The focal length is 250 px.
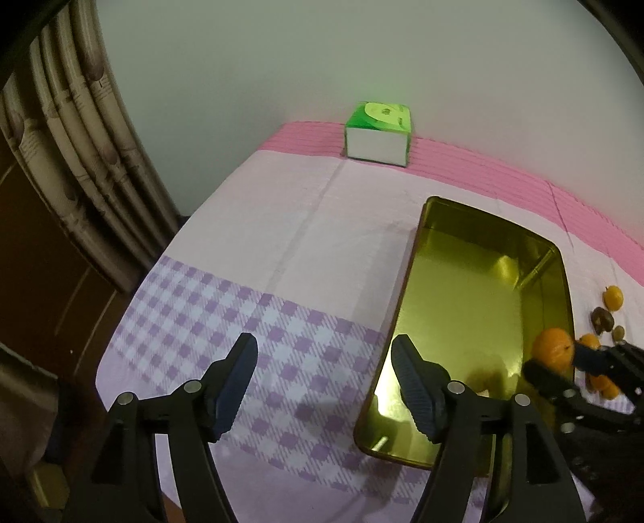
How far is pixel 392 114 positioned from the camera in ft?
1.047

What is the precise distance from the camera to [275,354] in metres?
0.197

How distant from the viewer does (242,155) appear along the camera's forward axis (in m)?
0.590

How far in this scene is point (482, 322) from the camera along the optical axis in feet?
0.646

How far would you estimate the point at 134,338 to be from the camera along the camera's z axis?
0.208m

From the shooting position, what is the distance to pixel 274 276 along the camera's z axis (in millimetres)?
241

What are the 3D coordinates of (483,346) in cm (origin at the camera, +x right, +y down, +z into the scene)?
(14.6, 6.8, 18.4)

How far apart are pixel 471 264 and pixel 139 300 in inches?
14.94

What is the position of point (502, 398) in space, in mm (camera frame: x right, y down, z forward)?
(158, 111, 154)

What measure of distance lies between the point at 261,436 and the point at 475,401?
0.163 meters

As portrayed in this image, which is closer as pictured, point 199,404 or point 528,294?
point 199,404

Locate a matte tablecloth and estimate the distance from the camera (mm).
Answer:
(306, 225), 276 mm

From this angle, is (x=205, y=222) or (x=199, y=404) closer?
(x=199, y=404)

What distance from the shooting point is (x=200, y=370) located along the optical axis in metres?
0.191

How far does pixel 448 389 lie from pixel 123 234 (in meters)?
1.039

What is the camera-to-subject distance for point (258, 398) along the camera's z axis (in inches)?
6.96

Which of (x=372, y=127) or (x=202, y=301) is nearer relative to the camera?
(x=202, y=301)

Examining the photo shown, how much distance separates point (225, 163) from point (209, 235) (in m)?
0.468
